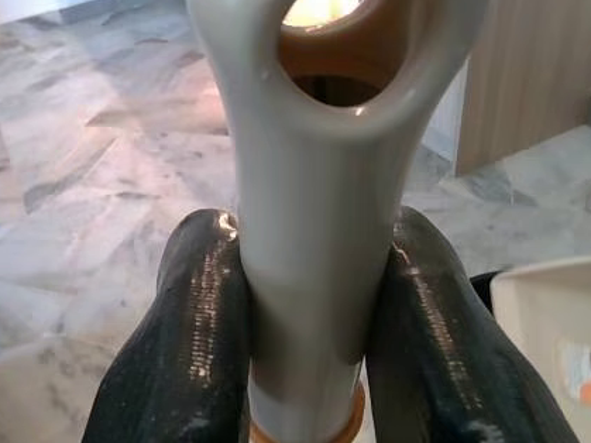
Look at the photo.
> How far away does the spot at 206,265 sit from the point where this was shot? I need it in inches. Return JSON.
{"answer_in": 3.0}
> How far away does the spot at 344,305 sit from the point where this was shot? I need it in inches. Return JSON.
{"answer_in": 3.1}
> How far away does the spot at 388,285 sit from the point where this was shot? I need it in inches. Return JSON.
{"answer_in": 3.1}
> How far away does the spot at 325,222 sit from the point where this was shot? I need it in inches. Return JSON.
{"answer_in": 2.6}
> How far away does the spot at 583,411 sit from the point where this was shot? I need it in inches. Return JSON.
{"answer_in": 23.4}
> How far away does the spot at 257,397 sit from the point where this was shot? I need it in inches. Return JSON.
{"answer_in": 3.9}
